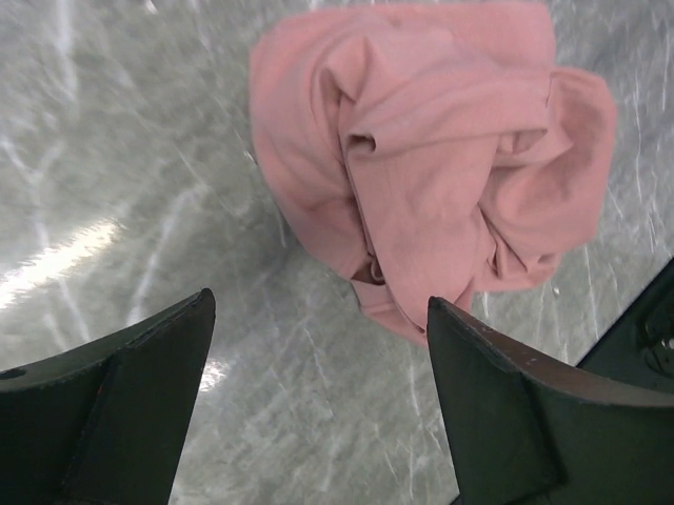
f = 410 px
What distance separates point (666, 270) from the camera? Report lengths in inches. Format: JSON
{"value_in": 17.0}
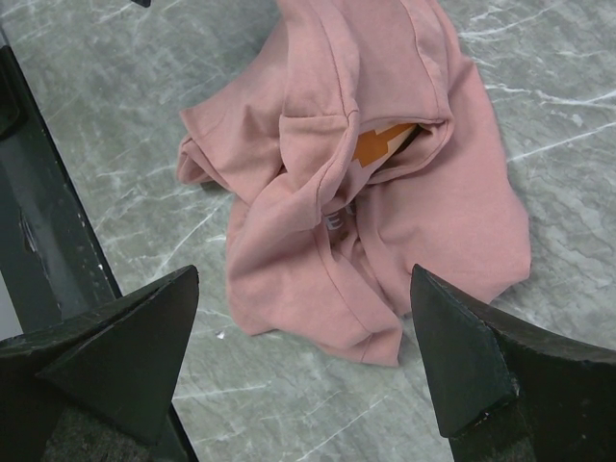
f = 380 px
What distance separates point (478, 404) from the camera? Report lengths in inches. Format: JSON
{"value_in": 3.4}
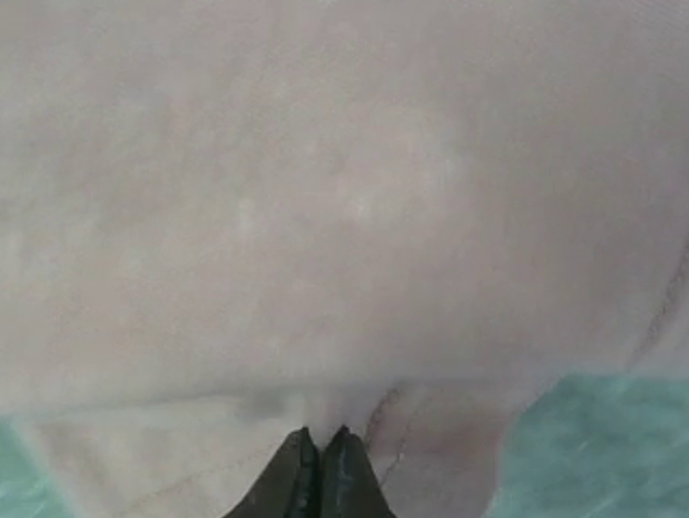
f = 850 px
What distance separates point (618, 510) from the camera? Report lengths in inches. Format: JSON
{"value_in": 7.1}
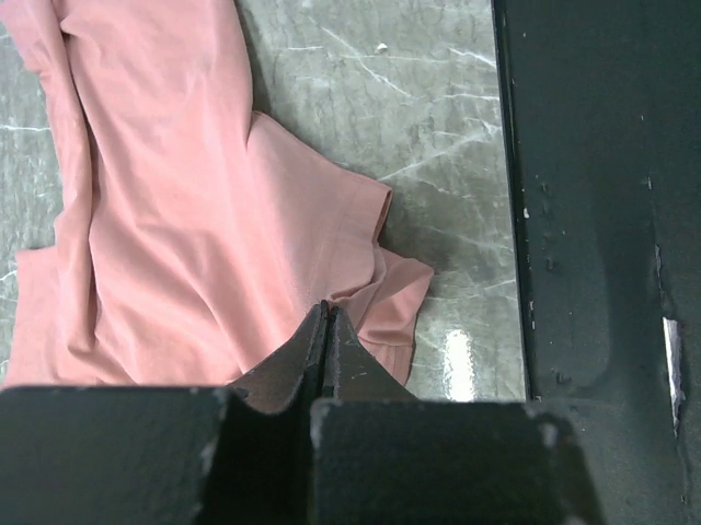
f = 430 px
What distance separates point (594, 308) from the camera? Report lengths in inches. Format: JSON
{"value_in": 8.8}
